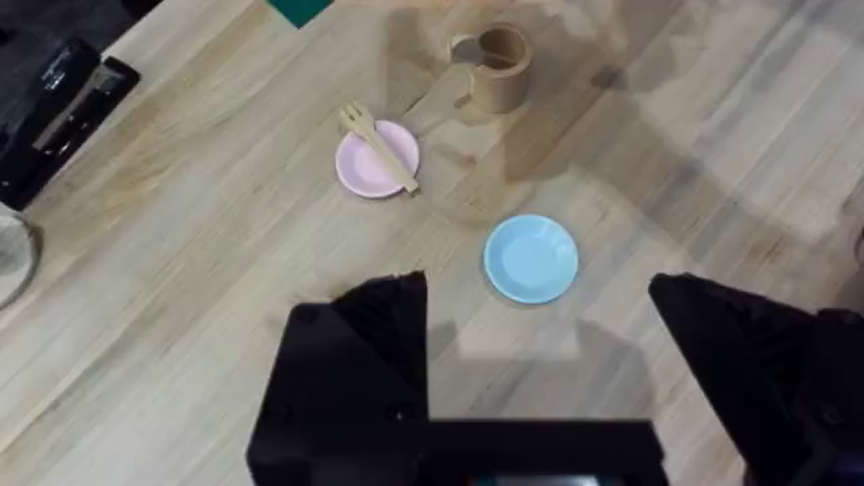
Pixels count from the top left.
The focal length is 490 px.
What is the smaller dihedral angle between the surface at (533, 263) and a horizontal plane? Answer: 1 degree
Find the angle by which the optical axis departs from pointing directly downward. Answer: 18 degrees
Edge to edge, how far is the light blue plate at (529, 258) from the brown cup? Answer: 10.6 cm
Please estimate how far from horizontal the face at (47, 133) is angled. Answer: 88 degrees
